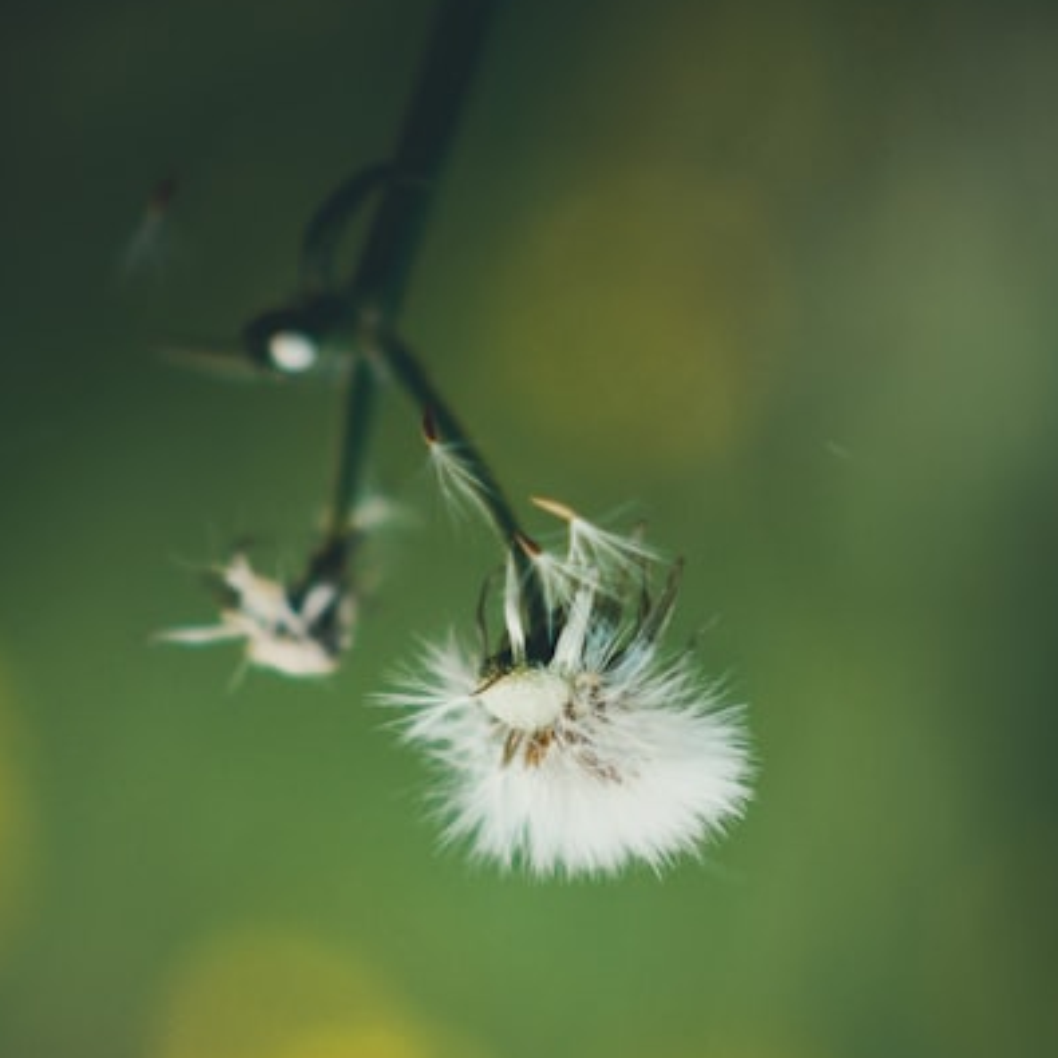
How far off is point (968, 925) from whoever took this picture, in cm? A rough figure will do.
13 centimeters
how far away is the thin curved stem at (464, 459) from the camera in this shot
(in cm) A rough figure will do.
8 centimeters
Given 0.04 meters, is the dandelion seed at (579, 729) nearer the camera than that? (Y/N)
N
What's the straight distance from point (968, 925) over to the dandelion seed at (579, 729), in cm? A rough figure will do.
6 centimeters
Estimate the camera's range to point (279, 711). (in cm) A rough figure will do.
13 centimeters
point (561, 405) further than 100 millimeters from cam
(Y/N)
Y
